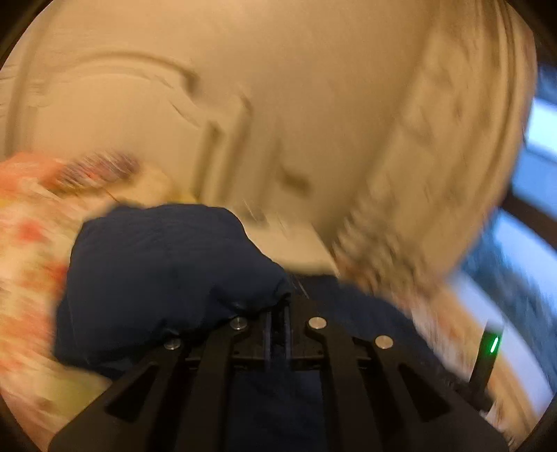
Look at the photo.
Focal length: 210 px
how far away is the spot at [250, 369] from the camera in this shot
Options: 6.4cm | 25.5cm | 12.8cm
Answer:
6.4cm
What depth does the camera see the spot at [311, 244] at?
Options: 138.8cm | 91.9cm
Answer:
91.9cm
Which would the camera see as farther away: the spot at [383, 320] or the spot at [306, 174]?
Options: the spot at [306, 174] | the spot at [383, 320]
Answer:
the spot at [306, 174]
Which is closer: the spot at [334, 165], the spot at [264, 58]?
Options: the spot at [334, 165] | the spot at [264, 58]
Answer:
the spot at [264, 58]
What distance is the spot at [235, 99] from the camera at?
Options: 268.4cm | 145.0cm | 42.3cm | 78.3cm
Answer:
78.3cm
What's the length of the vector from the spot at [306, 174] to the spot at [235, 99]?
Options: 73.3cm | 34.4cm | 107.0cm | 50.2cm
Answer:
50.2cm
